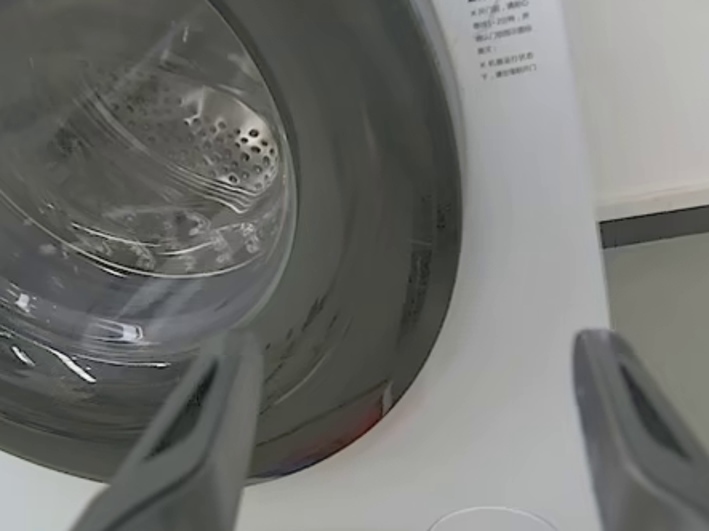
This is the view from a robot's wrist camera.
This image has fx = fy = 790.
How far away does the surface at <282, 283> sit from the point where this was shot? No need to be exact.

49 centimetres

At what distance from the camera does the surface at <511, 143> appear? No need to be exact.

44 centimetres

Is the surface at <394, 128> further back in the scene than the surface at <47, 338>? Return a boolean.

false

